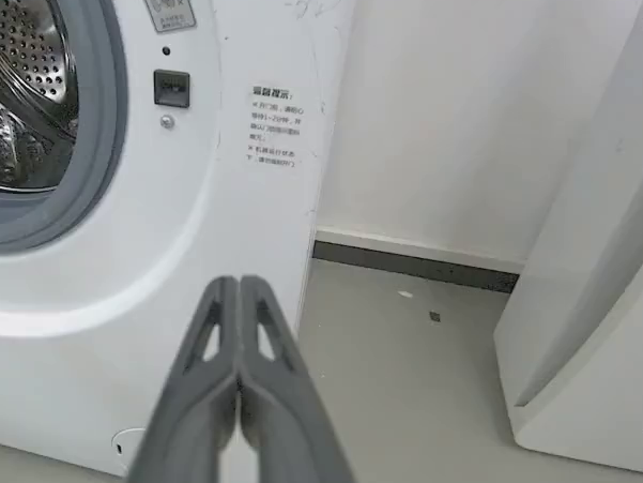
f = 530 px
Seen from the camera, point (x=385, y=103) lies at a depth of 83.6 centimeters.
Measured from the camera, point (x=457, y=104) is 82.5 centimeters away.
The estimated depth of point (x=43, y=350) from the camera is 44.2 centimeters.
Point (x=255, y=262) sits 36.0 centimeters from the camera.
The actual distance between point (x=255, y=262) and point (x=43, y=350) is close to 23.9 centimeters.
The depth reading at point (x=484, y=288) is 99.8 centimeters.
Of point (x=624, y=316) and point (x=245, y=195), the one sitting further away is point (x=624, y=316).
